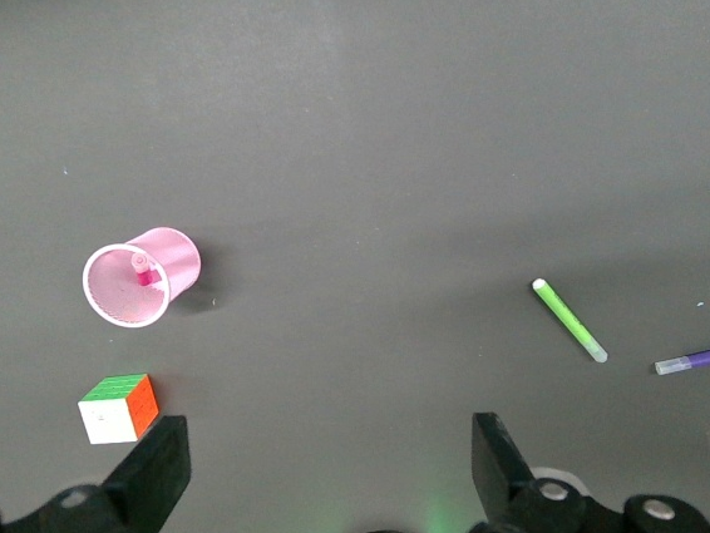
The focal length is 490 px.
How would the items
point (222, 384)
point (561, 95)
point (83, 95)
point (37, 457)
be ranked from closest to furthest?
point (561, 95) → point (83, 95) → point (222, 384) → point (37, 457)

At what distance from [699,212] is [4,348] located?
2.817 ft

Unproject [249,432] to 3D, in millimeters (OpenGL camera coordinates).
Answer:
(-141, -220, -648)

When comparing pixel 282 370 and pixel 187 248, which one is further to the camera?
pixel 282 370

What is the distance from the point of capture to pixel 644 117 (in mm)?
500

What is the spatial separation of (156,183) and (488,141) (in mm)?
376

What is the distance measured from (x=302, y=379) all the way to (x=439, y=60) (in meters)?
0.406

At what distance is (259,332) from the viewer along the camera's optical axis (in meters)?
0.605

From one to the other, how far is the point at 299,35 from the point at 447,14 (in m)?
0.153

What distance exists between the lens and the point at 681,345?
22.38 inches

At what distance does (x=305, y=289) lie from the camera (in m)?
0.584

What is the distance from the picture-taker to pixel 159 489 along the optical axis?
0.430 ft

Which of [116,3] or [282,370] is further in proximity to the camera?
[282,370]

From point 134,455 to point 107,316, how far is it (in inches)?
16.98

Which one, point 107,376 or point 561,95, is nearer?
point 561,95

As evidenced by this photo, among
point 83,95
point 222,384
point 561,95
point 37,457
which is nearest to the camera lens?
point 561,95

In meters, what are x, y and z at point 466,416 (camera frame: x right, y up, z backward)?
(0.142, -0.192, -0.619)

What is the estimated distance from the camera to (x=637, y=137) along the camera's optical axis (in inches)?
19.91

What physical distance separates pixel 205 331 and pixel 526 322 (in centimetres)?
39.3

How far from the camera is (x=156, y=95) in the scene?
0.529 meters

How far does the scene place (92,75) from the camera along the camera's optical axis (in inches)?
20.79

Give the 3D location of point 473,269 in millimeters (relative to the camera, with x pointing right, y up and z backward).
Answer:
(137, -3, -561)

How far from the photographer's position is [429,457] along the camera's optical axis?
639mm
